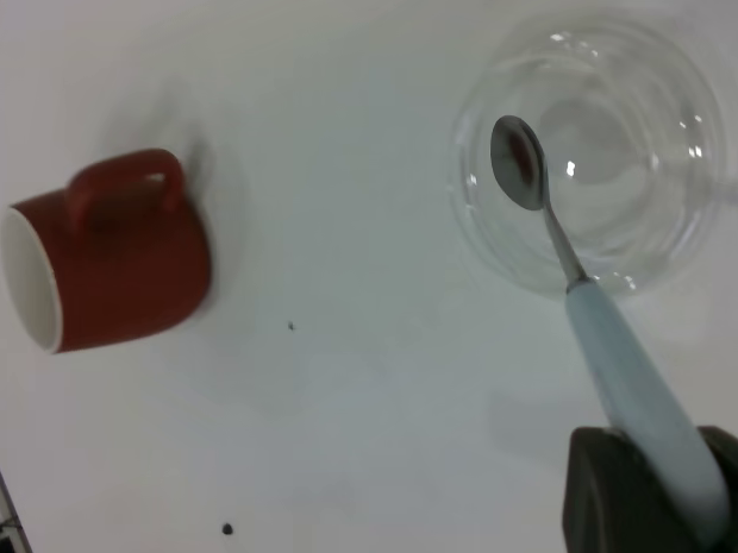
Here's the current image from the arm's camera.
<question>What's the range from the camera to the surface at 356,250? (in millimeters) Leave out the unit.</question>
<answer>320</answer>
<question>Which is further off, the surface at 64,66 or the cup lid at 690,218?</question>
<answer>surface at 64,66</answer>
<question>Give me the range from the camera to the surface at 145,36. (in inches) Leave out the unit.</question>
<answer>16</answer>
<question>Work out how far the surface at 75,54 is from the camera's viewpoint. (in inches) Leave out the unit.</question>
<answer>18</answer>
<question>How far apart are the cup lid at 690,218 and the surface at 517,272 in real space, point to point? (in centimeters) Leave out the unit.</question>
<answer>6</answer>
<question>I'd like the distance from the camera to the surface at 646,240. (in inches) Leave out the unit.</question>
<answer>9</answer>
